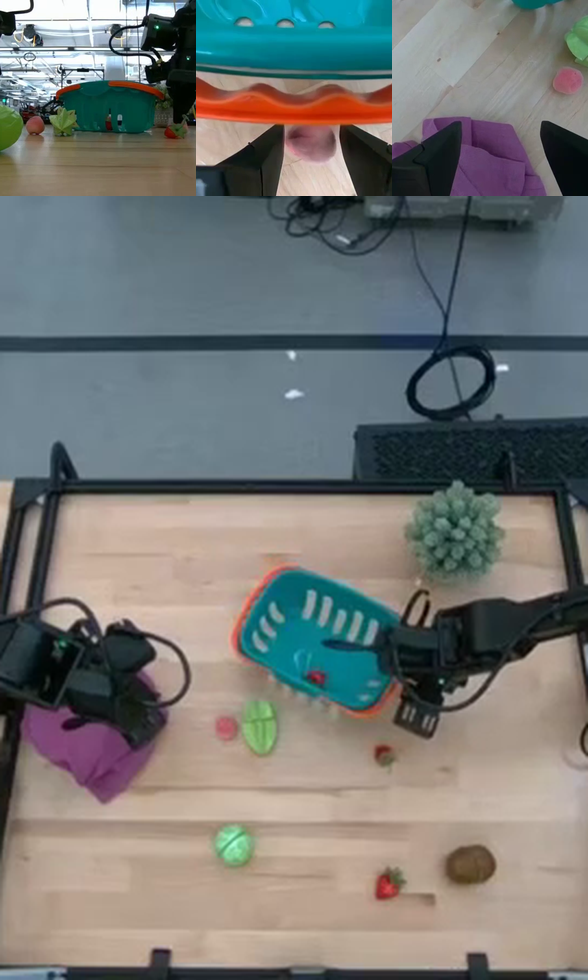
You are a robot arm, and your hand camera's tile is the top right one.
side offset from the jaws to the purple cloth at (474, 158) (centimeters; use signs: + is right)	-2.1
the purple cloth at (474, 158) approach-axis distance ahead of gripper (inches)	1.2
